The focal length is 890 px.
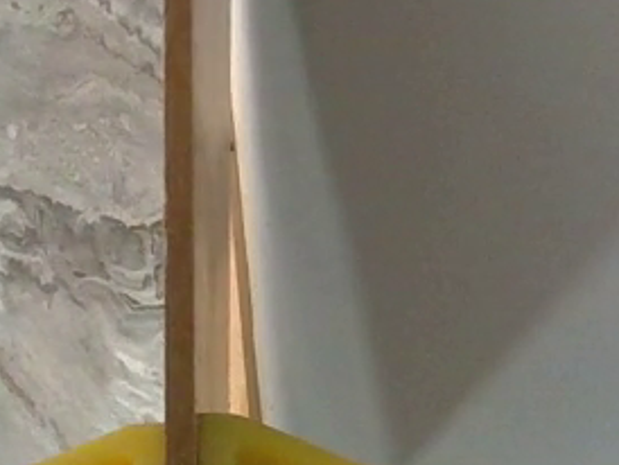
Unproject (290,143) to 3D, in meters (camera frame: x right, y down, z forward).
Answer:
(-0.007, -0.032, 0.317)

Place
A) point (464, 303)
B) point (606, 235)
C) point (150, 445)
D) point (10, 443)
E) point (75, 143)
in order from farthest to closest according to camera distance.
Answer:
1. point (10, 443)
2. point (75, 143)
3. point (464, 303)
4. point (606, 235)
5. point (150, 445)

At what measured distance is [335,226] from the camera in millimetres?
304

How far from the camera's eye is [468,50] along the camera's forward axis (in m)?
0.268

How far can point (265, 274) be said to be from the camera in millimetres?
324

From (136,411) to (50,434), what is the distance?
0.315ft

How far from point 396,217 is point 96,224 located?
0.249m

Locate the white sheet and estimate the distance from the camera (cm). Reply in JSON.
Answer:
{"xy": [574, 39], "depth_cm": 24.7}

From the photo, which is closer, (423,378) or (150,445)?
(150,445)

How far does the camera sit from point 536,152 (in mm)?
255

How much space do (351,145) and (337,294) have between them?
5.0 cm

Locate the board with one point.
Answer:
(179,39)

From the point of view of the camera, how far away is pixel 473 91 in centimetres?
26.8

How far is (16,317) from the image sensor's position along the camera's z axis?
55.8 cm

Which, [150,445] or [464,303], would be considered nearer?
[150,445]

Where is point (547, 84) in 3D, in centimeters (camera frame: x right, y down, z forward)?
(6.5, -4.1, 25.2)

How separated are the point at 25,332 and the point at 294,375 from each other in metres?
0.294

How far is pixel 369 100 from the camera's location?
294 mm

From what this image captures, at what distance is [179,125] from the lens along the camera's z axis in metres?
0.081
